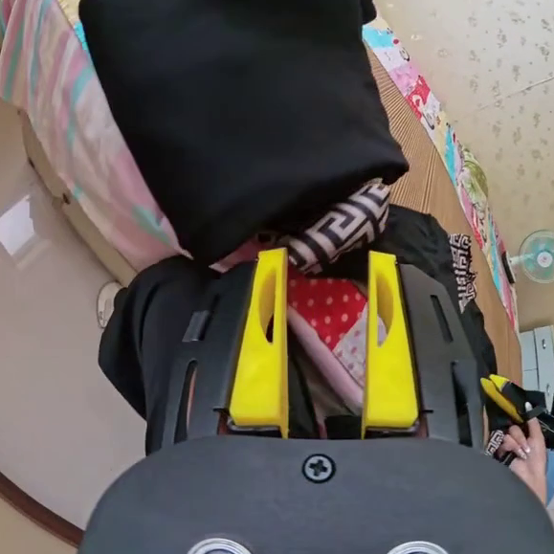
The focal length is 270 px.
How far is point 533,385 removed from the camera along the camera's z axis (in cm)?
177.4

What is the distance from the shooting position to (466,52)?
112.2 centimetres

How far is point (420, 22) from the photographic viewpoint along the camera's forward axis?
1146 mm

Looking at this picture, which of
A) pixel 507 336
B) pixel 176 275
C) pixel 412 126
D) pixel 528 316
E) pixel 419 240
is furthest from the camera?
pixel 528 316

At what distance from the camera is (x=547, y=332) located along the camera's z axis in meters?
1.96

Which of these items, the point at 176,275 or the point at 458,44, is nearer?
the point at 176,275

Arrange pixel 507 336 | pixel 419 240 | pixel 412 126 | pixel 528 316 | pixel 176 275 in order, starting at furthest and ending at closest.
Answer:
1. pixel 528 316
2. pixel 507 336
3. pixel 412 126
4. pixel 419 240
5. pixel 176 275

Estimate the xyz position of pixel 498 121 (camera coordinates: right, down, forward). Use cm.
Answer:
(157.2, -114.1, 130.1)

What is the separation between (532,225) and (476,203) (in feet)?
3.04

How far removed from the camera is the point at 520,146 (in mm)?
1309

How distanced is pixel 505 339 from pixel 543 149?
1.51 metres

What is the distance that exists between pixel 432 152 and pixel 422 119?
0.23 meters

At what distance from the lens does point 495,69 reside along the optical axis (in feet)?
3.56

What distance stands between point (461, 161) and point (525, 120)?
65.1 centimetres

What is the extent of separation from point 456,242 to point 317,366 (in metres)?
0.61

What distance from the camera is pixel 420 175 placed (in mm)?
724

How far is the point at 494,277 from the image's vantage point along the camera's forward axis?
4.160ft

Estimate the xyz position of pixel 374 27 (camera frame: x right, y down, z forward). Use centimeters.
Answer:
(46.2, -136.2, 100.5)

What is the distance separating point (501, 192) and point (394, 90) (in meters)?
1.56

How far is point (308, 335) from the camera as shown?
0.34 m

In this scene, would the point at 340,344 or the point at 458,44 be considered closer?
the point at 340,344

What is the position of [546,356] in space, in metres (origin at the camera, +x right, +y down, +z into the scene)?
(2.767, 0.929, 1.830)

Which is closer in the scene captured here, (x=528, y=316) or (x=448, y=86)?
(x=448, y=86)
